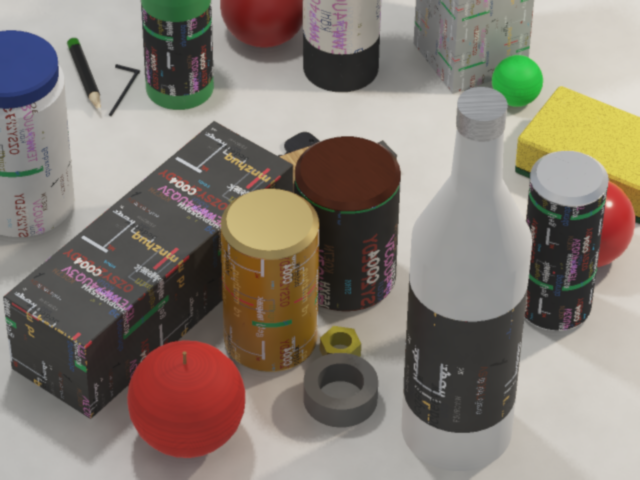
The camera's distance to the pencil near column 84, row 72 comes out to 1.91 m.
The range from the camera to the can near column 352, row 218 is 1.67 m.
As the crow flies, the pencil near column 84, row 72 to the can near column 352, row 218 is 0.33 m.
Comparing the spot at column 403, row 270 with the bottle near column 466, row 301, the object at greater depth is the spot at column 403, row 270.
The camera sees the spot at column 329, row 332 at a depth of 1.71 m.
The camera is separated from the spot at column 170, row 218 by 1.70 m.
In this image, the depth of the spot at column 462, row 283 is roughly 1.51 m.
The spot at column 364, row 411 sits 1.67 m from the camera.
